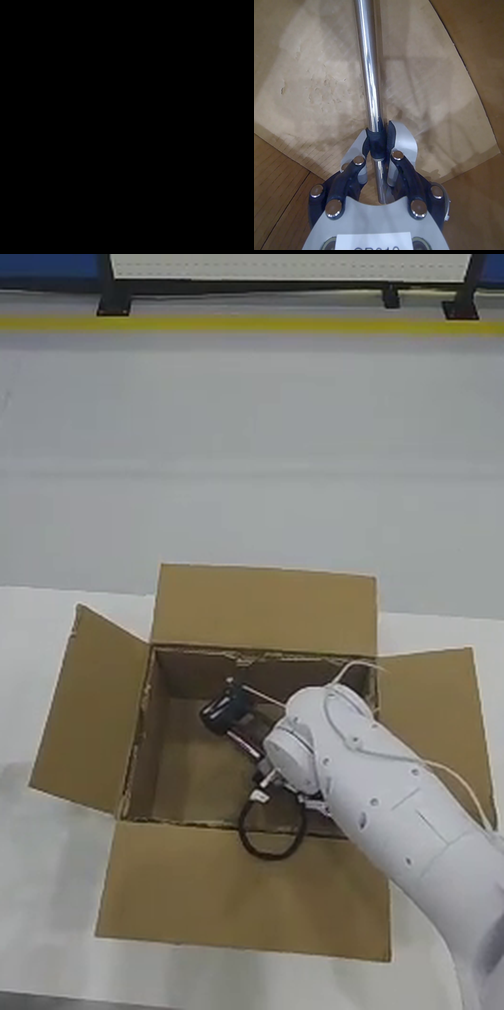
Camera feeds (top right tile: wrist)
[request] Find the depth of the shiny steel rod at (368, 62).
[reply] 0.084 meters
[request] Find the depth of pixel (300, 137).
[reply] 0.140 meters
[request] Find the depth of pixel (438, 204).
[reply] 0.061 meters
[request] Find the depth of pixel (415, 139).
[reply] 0.138 meters
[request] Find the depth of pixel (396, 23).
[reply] 0.089 meters
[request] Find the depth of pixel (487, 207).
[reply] 0.108 meters
